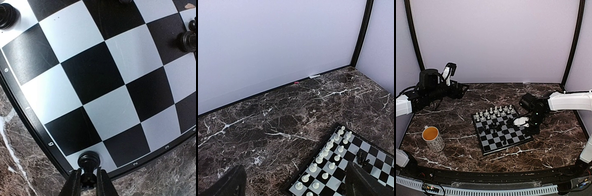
Q1. Check the distance from my fingertips to the board at column 96, row 76. Report lengths in millimetres. A rough figure will do.
A1. Approximately 68 mm

